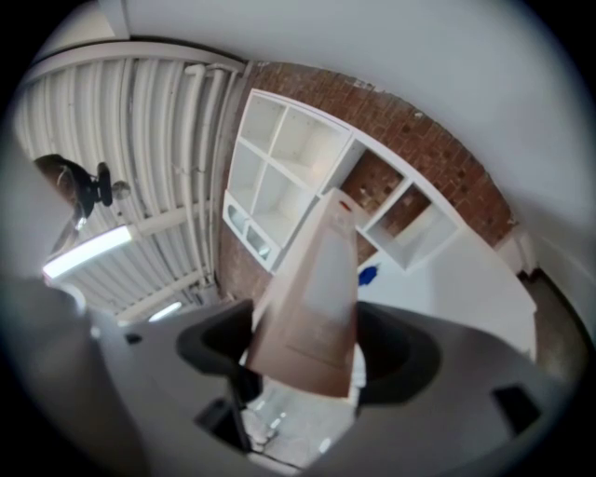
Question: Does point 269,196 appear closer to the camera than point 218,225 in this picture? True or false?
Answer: True

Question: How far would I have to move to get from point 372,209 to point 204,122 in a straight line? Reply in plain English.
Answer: The 3D distance between point 372,209 and point 204,122 comes to 154 cm.

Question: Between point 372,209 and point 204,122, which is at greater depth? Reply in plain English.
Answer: Of the two, point 372,209 and point 204,122, the farther is point 204,122.

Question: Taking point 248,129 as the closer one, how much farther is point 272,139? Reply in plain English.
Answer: Relative to the camera, point 272,139 is deeper than point 248,129 by 15 cm.

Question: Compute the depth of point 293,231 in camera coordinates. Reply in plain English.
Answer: Point 293,231 has a depth from the camera of 75 cm.

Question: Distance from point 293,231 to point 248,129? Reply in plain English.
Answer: The straight-line distance between point 248,129 and point 293,231 is 69 cm.

